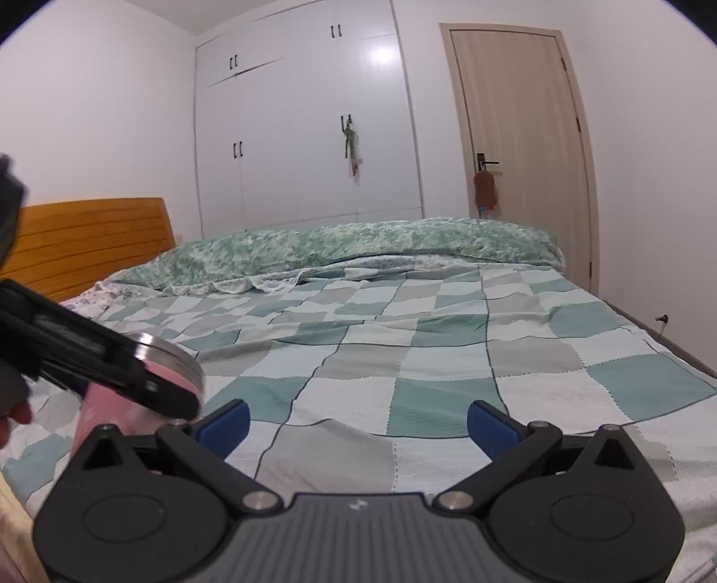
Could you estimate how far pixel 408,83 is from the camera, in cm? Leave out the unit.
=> 179.1
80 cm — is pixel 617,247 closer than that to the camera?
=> no
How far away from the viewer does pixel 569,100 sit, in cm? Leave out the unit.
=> 155.5
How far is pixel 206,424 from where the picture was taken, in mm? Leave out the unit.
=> 100
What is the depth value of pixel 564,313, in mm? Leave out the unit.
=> 441
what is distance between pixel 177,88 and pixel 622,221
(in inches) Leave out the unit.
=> 133.0
